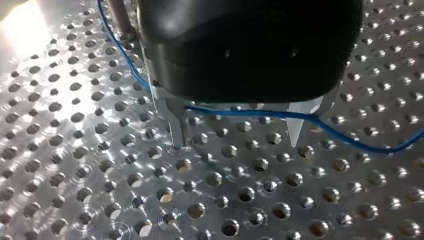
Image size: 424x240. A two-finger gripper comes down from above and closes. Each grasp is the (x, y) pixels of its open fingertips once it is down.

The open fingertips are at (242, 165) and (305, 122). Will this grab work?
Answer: No

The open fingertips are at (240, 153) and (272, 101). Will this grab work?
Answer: Yes

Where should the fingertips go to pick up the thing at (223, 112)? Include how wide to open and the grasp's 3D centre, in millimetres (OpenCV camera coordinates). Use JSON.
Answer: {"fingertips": [[222, 151], [283, 97]], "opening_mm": 53, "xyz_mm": [23, -4, 177]}

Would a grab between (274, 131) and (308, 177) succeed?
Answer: No

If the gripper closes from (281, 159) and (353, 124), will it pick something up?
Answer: No

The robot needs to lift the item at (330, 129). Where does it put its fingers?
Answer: [[304, 110], [348, 169]]

